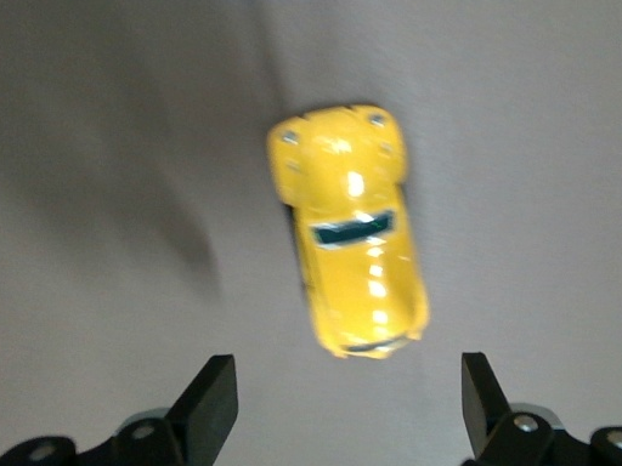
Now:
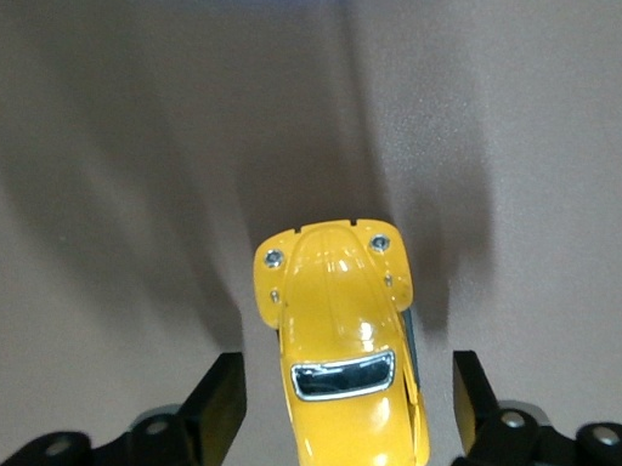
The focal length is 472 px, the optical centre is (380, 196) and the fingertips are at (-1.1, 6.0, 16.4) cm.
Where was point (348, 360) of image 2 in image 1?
[358, 217]
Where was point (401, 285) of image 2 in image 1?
[397, 154]
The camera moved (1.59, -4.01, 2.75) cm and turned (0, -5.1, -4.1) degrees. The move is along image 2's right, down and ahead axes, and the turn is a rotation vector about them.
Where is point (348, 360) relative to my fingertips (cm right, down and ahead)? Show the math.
Same point in image 1: (358, 217)
Lens distortion: small
Without the rotation = (358, 217) rotated by (0, 5.1, 4.1) degrees = (399, 217)
Shift in y = 217 − 360 = -143 px
Pixels from centre = 217 − 196 = 21 px
Depth = (focal length × move down − pixels from centre × move ahead) ÷ shift = (472 × (-4.01) − 21 × 2.75) ÷ (-143) = (-1892.72 − 57.75) ÷ (-143) = -1950.47 ÷ (-143) = 13.6 cm
Right of the camera = (x − centre x) × depth ÷ focal length = (348 − 380) × 13.6 ÷ 472 = -0.9 cm
Down from the camera = (y − centre y) × depth ÷ focal length = (360 − 196) × 13.6 ÷ 472 = 4.7 cm
Offset = (right, down, depth) − fingertips = (-0.9, 4.7, 13.6) − (-1.1, 6.0, 16.4) = (0.2, -1.3, -2.8) cm
Would closing now pinch that exact spot? maybe
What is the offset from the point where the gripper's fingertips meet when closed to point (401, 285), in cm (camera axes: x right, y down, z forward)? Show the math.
Same point in image 1: (397, 154)
Lens distortion: small
Without the rotation = (397, 154) rotated by (0, 5.1, 4.1) degrees = (442, 157)
Shift in y = 157 − 285 = -128 px
Pixels from centre = 157 − 196 = -39 px
Depth = (focal length × move down − pixels from centre × move ahead) ÷ shift = (472 × (-4.01) − (-39) × 2.75) ÷ (-128) = (-1892.72 − (-107.25)) ÷ (-128) = -1785.47 ÷ (-128) = 13.9 cm
Right of the camera = (x − centre x) × depth ÷ focal length = (401 − 380) × 13.9 ÷ 472 = 0.6 cm
Down from the camera = (y − centre y) × depth ÷ focal length = (285 − 196) × 13.9 ÷ 472 = 2.6 cm
Offset = (right, down, depth) − fingertips = (0.6, 2.6, 13.9) − (-1.1, 6.0, 16.4) = (1.7, -3.4, -2.5) cm
Would closing now pinch that exact spot? no
